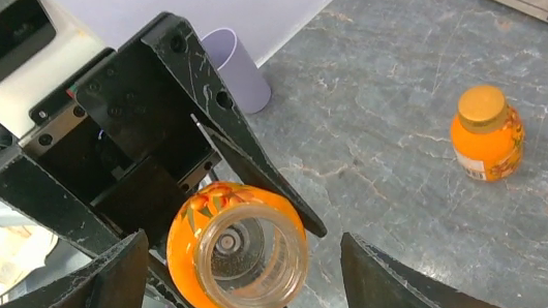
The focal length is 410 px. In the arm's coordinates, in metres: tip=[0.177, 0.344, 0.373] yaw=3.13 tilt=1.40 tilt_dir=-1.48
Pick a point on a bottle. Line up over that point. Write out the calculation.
Bottle: pixel (487, 128)
Going straight down, the gripper lands at: (286, 266)
Error right in the picture ≈ 0.109 m
Error up in the picture ≈ 0.170 m
Picture right, in the arm's axes = (cos(yaw), sin(yaw)) = (cos(3.13), sin(3.13)) = (-1.000, 0.012)
Picture up, in the arm's axes = (-sin(yaw), cos(yaw)) = (-0.012, -1.000)
Move = error right · picture right + error up · picture up = 0.109 · (-1.000, 0.012) + 0.170 · (-0.012, -1.000) = (-0.111, -0.169) m
New position = tip + move = (0.177, 0.344) + (-0.111, -0.169) = (0.066, 0.175) m
Distance to move = √((-0.111)² + (-0.169)²) = 0.202 m
Lined up before moving (within 0.02 m)? 0.202 ≥ 0.02, so no
